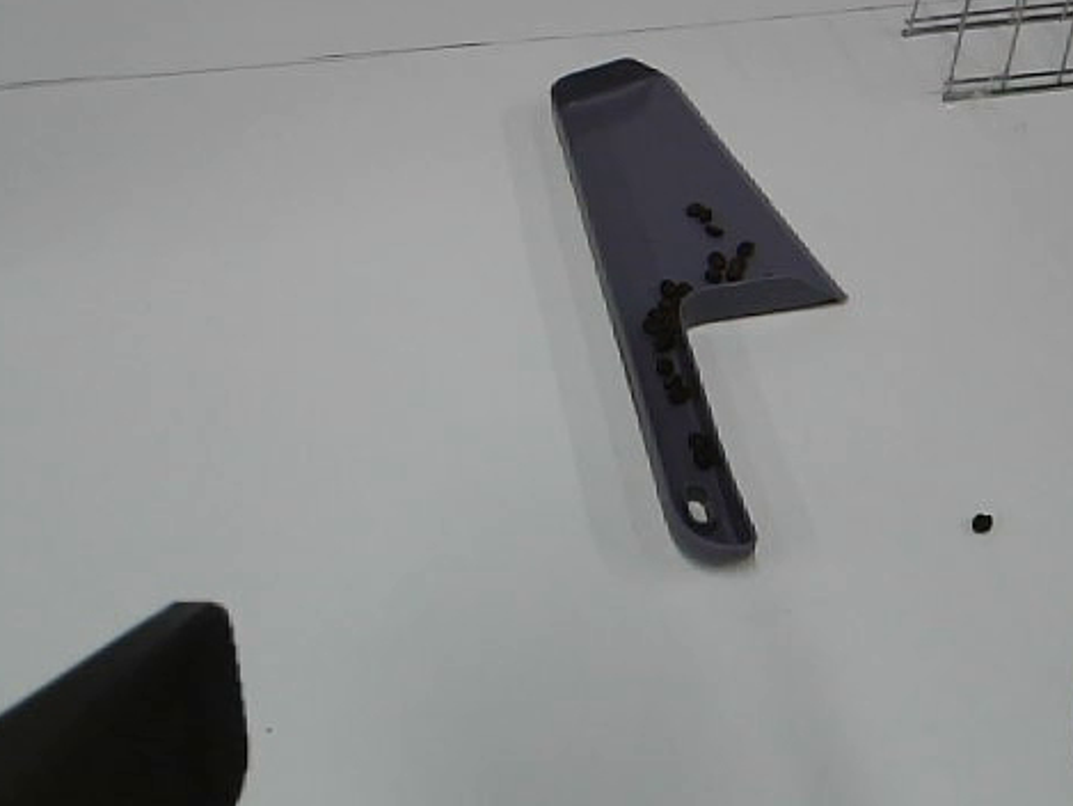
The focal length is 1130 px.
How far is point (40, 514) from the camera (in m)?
0.437
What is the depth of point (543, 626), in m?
0.410
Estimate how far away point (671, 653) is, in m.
0.405
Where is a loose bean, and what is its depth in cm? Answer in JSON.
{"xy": [982, 525], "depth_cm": 44.0}
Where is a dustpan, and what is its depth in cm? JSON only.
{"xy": [630, 138], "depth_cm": 59.5}
